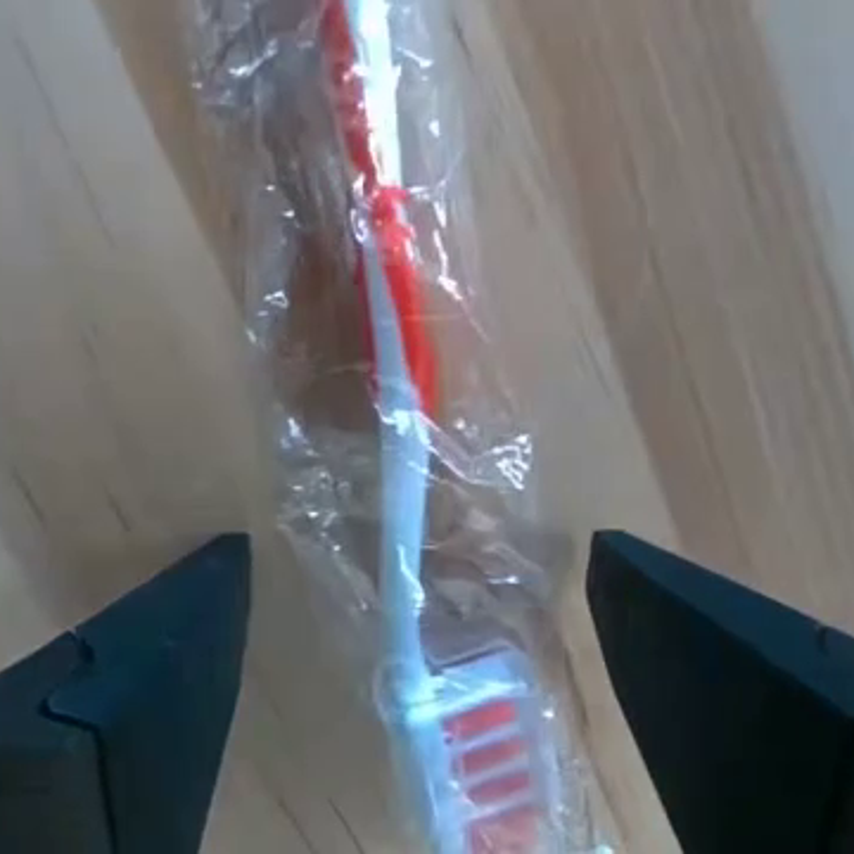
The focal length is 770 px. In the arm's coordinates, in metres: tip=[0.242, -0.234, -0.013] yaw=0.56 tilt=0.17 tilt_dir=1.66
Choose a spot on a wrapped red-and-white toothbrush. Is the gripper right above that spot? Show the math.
Wrapped red-and-white toothbrush: pixel (392, 451)
Where the gripper would land: (434, 557)
Offset right in the picture ≈ -0.007 m
Offset up in the picture ≈ 0.017 m
Picture right, in the arm's axes = (cos(yaw), sin(yaw)) = (cos(0.56), sin(0.56)) = (0.847, 0.531)
Picture up, in the arm's axes = (-sin(yaw), cos(yaw)) = (-0.531, 0.847)
Move = offset right * picture right + offset up * picture up = -0.007 * (0.847, 0.531) + 0.017 * (-0.531, 0.847) = (-0.015, 0.011) m
Goal = tip + move = (0.242, -0.234) + (-0.015, 0.011) = (0.227, -0.223) m
Length of the move = sqrt((-0.015)^2 + 0.011^2) = 0.019 m
Lined up (within 0.02 m)? 0.019 < 0.02, so yes
